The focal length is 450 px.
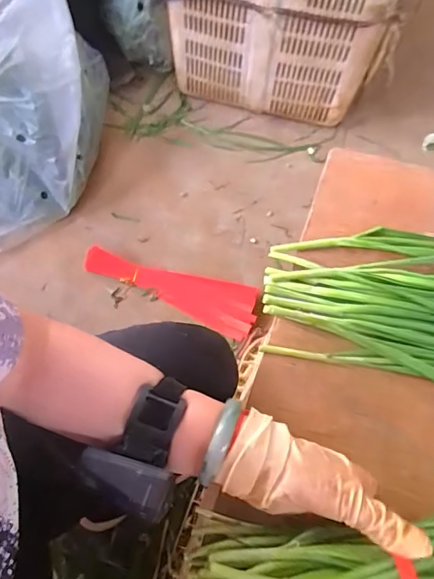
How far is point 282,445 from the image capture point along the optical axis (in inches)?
12.14

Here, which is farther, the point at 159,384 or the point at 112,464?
the point at 159,384

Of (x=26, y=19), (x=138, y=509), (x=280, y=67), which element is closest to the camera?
(x=138, y=509)

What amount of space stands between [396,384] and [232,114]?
858mm

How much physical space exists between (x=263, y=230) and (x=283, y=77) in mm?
313

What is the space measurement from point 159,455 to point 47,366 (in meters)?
0.105

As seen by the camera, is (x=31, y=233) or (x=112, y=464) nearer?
(x=112, y=464)

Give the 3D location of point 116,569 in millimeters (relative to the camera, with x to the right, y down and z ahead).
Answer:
(-161, 453, 656)

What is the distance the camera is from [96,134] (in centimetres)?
106.5

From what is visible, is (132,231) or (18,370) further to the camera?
(132,231)

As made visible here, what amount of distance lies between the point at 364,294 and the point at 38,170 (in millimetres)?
744

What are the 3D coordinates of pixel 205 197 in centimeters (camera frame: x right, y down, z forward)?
(-3.0, -19.2, 102.3)

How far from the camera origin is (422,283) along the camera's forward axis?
1.571ft

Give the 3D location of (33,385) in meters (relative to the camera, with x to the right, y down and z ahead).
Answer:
(-0.135, 0.070, 0.312)

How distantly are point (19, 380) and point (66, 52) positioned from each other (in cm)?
82.8

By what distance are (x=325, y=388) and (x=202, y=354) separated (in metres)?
0.124

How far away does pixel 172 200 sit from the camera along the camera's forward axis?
1016 mm

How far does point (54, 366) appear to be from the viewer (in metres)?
0.316

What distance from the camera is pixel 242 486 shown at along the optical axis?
30.7 centimetres

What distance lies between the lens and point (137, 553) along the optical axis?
2.168ft

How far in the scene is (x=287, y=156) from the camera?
108.7cm

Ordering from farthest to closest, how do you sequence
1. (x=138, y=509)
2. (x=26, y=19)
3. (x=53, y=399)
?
(x=26, y=19) → (x=53, y=399) → (x=138, y=509)

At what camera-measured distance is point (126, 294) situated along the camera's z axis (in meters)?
0.911
